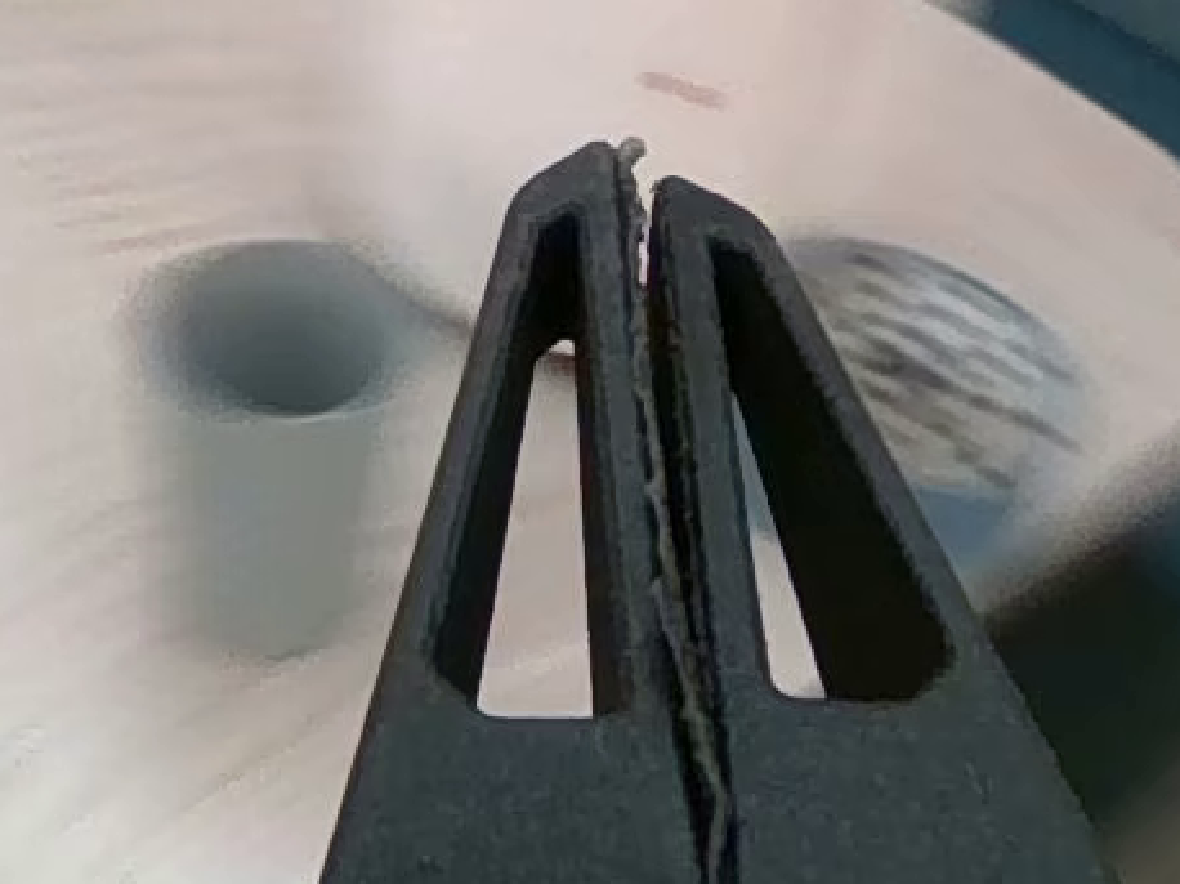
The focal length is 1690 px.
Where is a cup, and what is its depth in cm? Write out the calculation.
Position in the image: (276, 326)
Opposite edges: (276, 243), (276, 658)
Size in pixels = 658 − 243 = 415 px
Physical size ≈ 13.1 cm
Distance = focal length × physical size / size in pixels = 1690 × 13.1 / 415 = 53.3 cm
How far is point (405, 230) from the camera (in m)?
0.643
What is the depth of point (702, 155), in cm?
56.0
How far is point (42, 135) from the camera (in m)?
0.740
